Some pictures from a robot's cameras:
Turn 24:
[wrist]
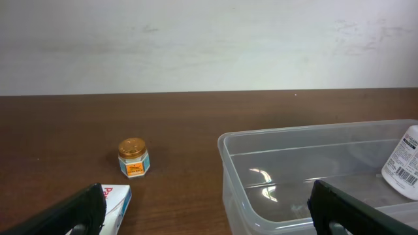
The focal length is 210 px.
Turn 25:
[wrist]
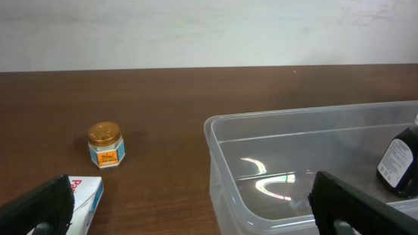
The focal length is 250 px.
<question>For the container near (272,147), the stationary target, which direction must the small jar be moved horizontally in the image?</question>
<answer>Right.</answer>
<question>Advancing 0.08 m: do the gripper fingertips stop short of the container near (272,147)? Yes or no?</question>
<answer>Yes.</answer>
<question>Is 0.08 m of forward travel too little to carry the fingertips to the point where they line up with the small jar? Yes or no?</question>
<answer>Yes.</answer>
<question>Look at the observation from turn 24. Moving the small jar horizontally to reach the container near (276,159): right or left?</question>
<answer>Right.</answer>
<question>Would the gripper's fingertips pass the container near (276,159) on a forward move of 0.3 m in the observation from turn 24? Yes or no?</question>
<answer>Yes.</answer>
